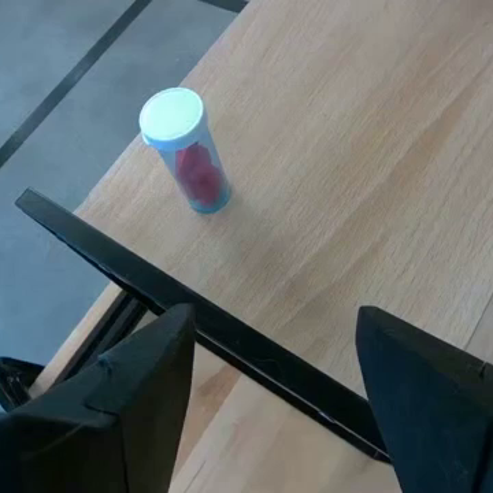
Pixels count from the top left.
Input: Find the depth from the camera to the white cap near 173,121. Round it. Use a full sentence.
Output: From the viewpoint of this photo, the white cap near 173,121 is 17 cm away.
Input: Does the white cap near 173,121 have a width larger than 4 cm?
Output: No.
